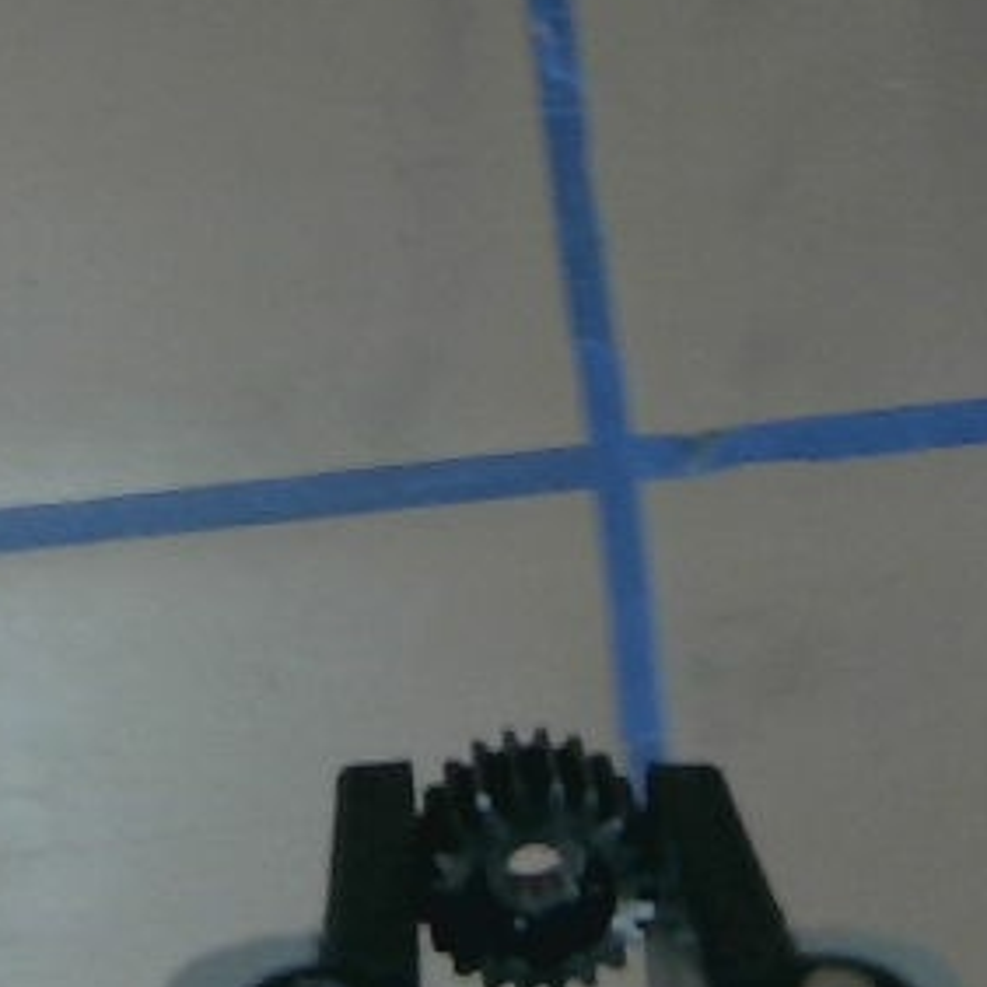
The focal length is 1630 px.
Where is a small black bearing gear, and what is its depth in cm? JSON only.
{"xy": [523, 824], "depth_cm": 14.0}
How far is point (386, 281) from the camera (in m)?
0.338
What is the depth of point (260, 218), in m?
0.338
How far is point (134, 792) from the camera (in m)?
0.347
